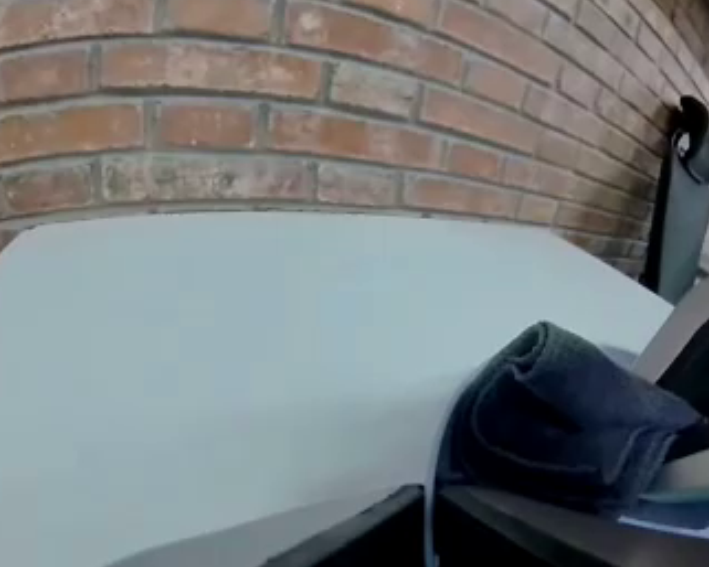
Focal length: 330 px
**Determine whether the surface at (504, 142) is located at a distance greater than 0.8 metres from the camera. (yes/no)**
no

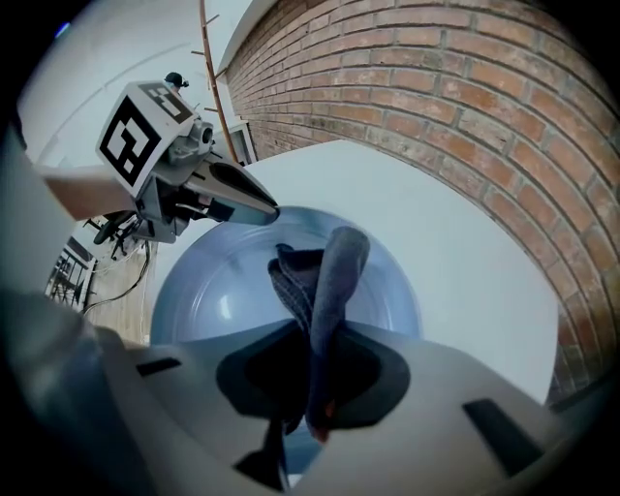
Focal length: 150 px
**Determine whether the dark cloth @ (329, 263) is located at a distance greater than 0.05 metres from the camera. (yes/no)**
yes

